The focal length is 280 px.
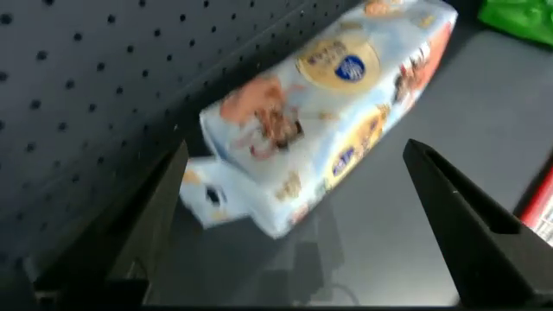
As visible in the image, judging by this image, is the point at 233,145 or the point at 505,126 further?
the point at 505,126

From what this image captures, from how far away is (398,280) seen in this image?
8.97 inches

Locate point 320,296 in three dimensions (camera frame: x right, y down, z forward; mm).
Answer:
(34, 112, 230)

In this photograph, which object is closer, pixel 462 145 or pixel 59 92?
pixel 59 92

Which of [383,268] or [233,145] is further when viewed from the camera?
[383,268]

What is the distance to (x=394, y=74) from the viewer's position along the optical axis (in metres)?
0.208

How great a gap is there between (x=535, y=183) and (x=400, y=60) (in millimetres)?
176

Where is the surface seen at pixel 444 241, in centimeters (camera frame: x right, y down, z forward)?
(5.7, 2.8, 9.6)

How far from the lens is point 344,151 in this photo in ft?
0.712

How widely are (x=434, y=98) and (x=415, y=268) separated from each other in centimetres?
19.5

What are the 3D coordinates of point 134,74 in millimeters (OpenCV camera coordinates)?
(-136, -80, 265)

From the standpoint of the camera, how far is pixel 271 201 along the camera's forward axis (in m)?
0.189

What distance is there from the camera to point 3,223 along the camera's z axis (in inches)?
9.89

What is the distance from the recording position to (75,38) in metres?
0.221

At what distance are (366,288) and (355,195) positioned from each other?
83 millimetres

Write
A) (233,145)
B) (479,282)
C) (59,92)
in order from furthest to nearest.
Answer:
(59,92) > (233,145) > (479,282)

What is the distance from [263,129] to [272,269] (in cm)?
12.9

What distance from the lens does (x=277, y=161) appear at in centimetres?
17.7

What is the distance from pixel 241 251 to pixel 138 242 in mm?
187

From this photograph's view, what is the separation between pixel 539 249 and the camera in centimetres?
7.1

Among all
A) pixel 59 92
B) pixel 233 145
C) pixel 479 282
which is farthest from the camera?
pixel 59 92

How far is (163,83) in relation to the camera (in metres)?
0.289

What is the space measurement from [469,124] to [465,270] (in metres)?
0.268
